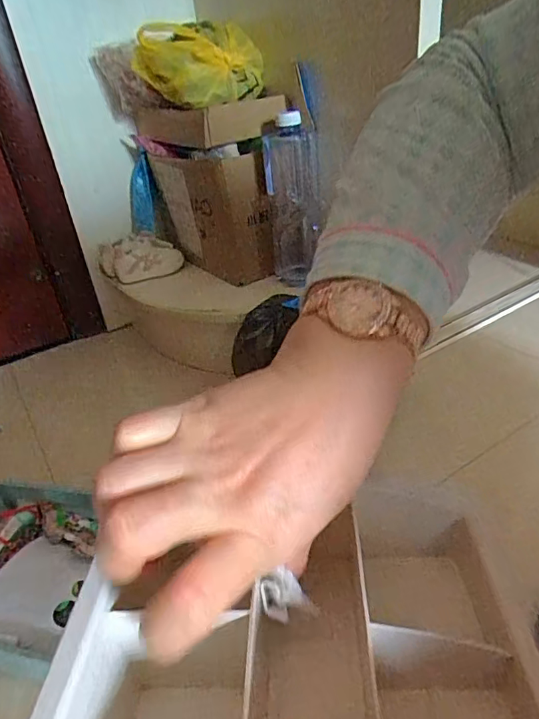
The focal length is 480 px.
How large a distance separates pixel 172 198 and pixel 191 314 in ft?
0.971

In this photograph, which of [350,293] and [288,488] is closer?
[288,488]

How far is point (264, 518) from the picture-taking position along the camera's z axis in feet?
0.640

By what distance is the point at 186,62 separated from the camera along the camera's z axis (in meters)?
0.745

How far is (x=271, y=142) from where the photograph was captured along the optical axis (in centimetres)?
77.7

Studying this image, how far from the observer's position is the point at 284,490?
0.660 ft

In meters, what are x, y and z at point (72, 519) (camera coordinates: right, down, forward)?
(-0.241, 0.196, 0.592)

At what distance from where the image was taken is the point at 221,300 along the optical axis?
34.14 inches

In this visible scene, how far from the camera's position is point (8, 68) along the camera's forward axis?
36.31 inches

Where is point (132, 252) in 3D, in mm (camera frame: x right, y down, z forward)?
(-272, -213, 961)

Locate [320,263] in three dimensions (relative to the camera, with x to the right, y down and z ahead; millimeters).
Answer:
(27, -50, 253)

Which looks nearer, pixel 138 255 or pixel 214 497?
pixel 214 497

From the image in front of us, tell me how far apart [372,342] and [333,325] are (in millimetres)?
20

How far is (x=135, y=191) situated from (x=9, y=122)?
0.873ft

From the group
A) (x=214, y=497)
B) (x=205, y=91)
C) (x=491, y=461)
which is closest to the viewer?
(x=214, y=497)

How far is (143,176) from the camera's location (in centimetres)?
97.8

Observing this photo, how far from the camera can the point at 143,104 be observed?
903 mm

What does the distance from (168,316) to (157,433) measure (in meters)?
0.701

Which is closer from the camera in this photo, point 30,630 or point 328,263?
point 328,263

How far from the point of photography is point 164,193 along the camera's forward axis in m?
1.006

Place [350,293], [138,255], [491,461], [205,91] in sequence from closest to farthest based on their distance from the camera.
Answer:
[350,293] < [491,461] < [205,91] < [138,255]

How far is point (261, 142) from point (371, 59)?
229 mm

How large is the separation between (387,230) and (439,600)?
21.2cm
